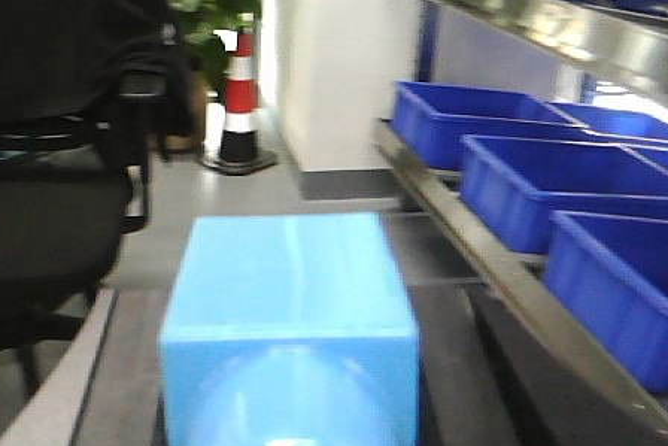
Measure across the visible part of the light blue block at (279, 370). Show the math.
Physical span ≈ 3.0 cm
Edges: (162, 373), (420, 367)
Span in the image = √((420 - 162)² + (373 - 367)²) = 258 px
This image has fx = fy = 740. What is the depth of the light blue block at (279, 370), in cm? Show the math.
Depth = focal length × physical span / span in the image = 740 × 3.0 / 258 = 8.6 cm
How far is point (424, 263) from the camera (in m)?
2.161
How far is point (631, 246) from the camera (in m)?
1.439
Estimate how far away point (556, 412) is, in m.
0.080
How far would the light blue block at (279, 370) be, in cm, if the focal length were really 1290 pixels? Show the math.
Depth = focal length × physical span / span in the image = 1290 × 3.0 / 258 = 15.0 cm
